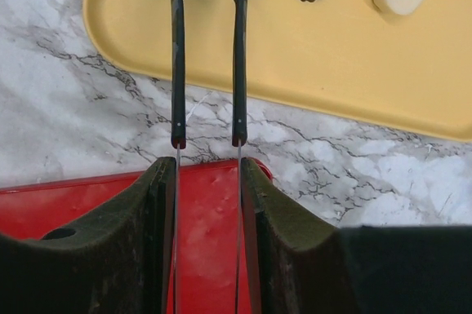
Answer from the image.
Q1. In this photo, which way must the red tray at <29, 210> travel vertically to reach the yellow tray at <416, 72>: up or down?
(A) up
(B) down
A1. (A) up

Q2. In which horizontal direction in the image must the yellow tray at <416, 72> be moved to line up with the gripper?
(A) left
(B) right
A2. (A) left

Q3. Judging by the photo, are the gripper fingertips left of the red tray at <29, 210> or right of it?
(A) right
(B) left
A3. (A) right

